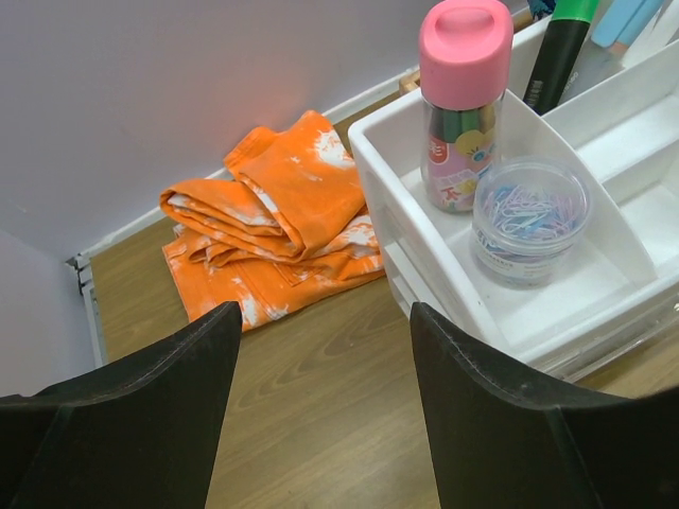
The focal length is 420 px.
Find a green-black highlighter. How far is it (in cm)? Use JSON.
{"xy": [571, 18], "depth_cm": 24.4}
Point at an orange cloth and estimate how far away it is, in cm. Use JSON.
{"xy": [279, 239], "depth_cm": 49.4}
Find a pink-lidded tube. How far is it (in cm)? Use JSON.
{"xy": [465, 34], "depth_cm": 18.2}
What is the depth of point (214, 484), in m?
0.434
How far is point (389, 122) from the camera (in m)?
0.261
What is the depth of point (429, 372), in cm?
12.1
